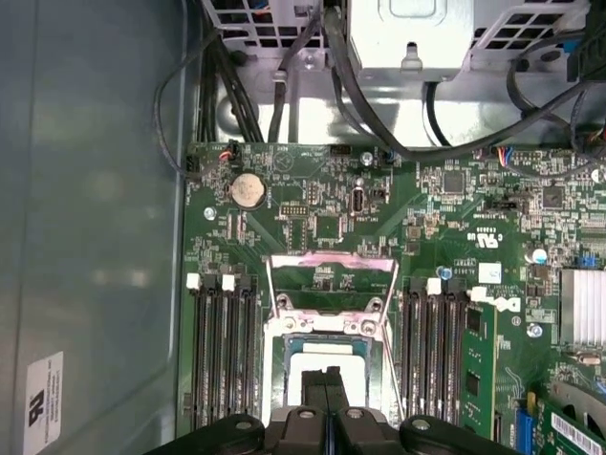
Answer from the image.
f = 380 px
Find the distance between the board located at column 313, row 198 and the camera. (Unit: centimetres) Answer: 23.0 centimetres
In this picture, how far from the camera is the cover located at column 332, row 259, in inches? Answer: 8.9 inches
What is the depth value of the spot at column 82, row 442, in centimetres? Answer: 14.2 centimetres
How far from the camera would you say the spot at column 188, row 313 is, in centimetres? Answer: 22.9 centimetres
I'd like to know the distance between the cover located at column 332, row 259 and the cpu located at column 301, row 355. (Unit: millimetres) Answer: 58 millimetres
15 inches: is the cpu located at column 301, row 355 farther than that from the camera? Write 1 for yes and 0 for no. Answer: 0
